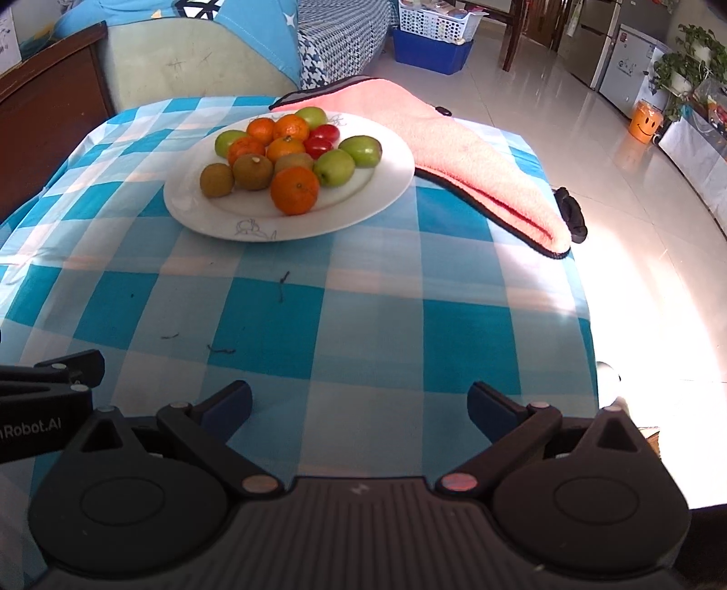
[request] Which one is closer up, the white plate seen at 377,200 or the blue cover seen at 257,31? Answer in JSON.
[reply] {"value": "white plate"}
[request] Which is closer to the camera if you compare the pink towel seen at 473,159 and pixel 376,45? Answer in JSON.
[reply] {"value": "pink towel seen at 473,159"}
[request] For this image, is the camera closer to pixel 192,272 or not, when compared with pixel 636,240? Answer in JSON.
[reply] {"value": true}
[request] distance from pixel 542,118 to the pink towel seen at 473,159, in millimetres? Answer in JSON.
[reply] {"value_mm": 1447}
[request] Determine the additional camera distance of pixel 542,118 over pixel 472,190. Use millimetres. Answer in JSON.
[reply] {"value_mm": 973}
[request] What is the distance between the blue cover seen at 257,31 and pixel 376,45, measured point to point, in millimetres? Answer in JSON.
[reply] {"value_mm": 1052}
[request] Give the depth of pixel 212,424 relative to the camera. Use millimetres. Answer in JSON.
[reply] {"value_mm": 96}
